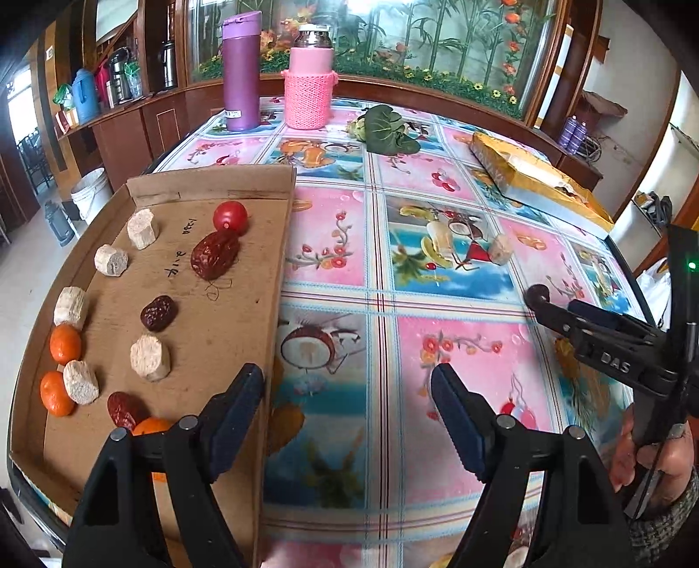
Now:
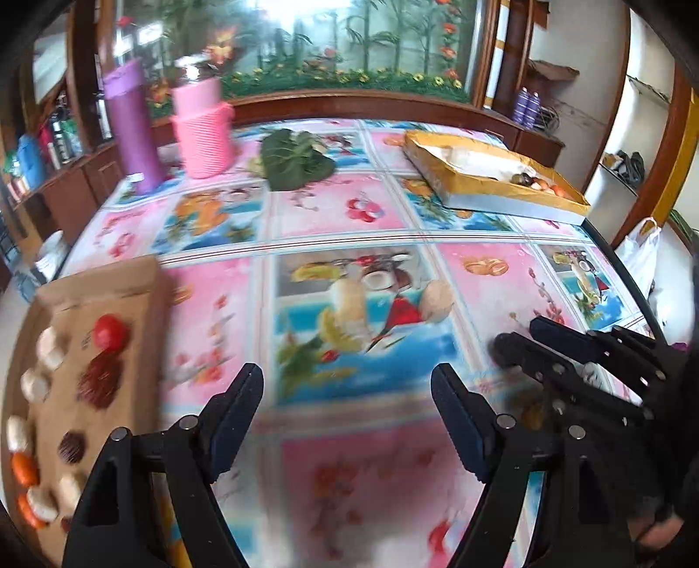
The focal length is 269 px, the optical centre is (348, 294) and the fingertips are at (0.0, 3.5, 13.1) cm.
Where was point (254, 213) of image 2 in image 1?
[358, 163]
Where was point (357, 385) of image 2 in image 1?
[449, 288]
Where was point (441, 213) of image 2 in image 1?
[500, 199]
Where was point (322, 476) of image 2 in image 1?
[429, 344]
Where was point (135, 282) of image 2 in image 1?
[261, 185]
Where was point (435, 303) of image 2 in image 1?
[503, 248]
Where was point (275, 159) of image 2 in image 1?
[377, 127]
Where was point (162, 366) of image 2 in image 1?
[288, 252]
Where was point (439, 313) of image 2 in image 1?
[503, 258]
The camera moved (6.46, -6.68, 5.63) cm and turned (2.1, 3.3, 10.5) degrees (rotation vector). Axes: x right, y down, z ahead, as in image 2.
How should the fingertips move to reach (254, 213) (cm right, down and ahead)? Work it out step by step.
Match in image 1: (358, 163)
Lens distortion: too large to triangulate
Estimated depth ≈ 26.5 cm
Right of the camera ≈ -10.0 cm
Down from the camera ≈ -8.6 cm
From the fingertips = (right, down, depth) - fingertips = (-10.0, -8.6, 26.5) - (0.0, 3.5, 13.1) = (-10.0, -12.1, 13.4) cm
Between the fingers? no
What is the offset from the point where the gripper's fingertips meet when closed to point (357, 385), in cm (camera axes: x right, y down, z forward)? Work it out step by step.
Match in image 1: (449, 288)
Lens distortion: small
Corrected for the turn = (449, 288) rotated by (-2.1, -3.3, -10.5) degrees = (430, 281)
Disparity in y = 281 - 385 = -104 px
Pixels from centre = 281 - 294 = -13 px
Depth = (focal length * move down - pixels from centre * move ahead) / disparity = (269 * (-6.68) - (-13) * 5.63) / (-104) = (-1796.92 - (-73.19)) / (-104) = -1723.73 / (-104) = 16.6 cm
Right of the camera ≈ 0.6 cm
Down from the camera ≈ 5.9 cm
From the fingertips = (right, down, depth) - fingertips = (0.6, 5.9, 16.6) - (0.0, 3.5, 13.1) = (0.6, 2.4, 3.5) cm
Between the fingers? no
